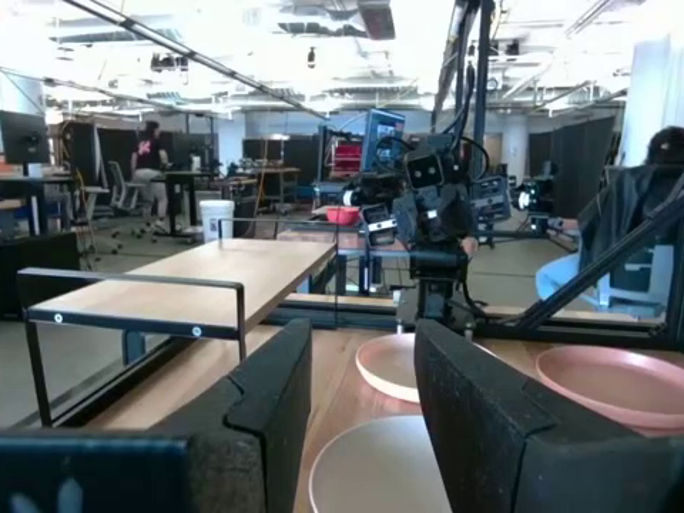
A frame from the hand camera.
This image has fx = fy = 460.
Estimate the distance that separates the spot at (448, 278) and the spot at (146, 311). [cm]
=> 49.1 cm
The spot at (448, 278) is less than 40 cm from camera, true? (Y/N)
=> N
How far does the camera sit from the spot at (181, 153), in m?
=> 4.840 m
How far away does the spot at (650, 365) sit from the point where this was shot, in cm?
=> 62.5 cm
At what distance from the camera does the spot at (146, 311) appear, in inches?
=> 15.4 in
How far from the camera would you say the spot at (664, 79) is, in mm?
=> 3768 mm
